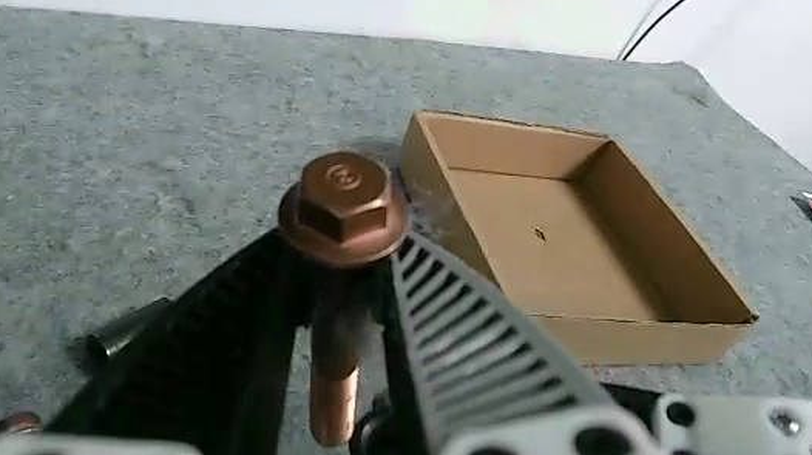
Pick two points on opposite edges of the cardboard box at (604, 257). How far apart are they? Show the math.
True size ≈ 20.1 cm
Endpoints: (434, 112), (720, 355)
Size in pixels = √((720 − 434)² + (355 − 112)²) = 375 px
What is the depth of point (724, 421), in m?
0.130
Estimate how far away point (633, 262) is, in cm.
42.4
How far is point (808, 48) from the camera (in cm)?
86.2
